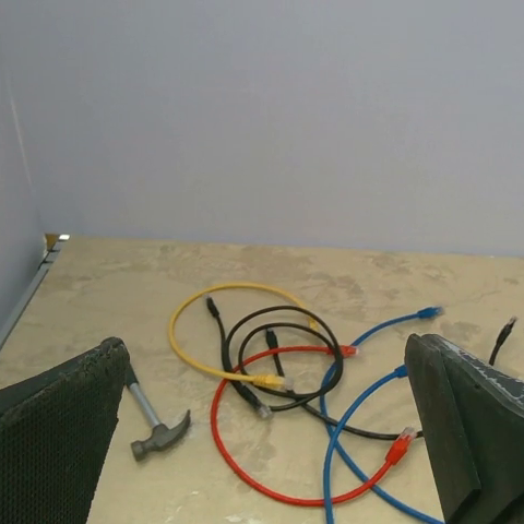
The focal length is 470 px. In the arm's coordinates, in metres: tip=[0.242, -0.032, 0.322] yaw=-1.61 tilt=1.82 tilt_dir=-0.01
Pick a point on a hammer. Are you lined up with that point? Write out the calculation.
Hammer: at (166, 436)
Where the gripper would land if lowered straight down: below the picture
Gap right in the picture ~ -0.090 m
Gap up in the picture ~ 0.171 m
Picture right, in the arm's axes = (cos(yaw), sin(yaw)) = (cos(-1.61), sin(-1.61)) = (-0.039, -0.999)
Picture up, in the arm's axes = (-sin(yaw), cos(yaw)) = (0.999, -0.039)
Move = gap right * picture right + gap up * picture up = -0.090 * (-0.039, -0.999) + 0.171 * (0.999, -0.039) = (0.174, 0.083) m
Target = tip + move = (0.242, -0.032) + (0.174, 0.083) = (0.416, 0.051) m
Distance to move = sqrt(0.174**2 + 0.083**2) = 0.193 m
Lined up (within 0.02 m)? 0.193 >= 0.02, so no
